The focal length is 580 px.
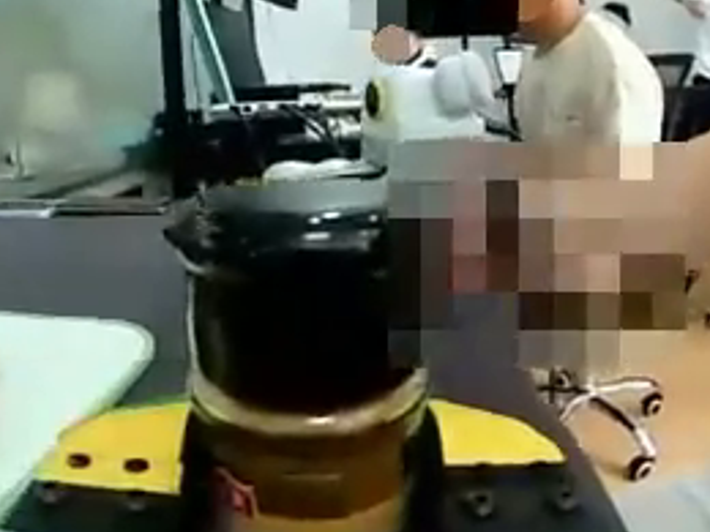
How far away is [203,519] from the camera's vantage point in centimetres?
9.4

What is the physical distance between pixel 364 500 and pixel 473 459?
0.065 feet

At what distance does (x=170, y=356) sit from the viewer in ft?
0.918

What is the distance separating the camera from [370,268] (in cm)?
7.9

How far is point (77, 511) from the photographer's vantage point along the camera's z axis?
0.244 ft

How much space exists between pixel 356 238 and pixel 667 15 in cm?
379.2

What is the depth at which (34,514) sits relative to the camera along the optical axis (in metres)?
0.072

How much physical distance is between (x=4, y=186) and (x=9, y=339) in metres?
0.866

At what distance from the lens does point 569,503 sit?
3.20 inches

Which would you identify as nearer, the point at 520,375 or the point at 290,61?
the point at 520,375

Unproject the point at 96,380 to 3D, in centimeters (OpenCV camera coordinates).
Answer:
(-11.5, 5.6, 24.2)

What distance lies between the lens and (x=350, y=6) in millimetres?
3260

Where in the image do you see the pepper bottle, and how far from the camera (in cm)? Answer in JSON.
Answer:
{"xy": [301, 432], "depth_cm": 8.2}

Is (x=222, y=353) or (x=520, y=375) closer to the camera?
(x=222, y=353)

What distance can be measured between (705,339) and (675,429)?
626 mm

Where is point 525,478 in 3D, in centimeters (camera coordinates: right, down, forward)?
(2.8, 3.6, 8.8)

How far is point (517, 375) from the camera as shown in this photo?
25.1cm
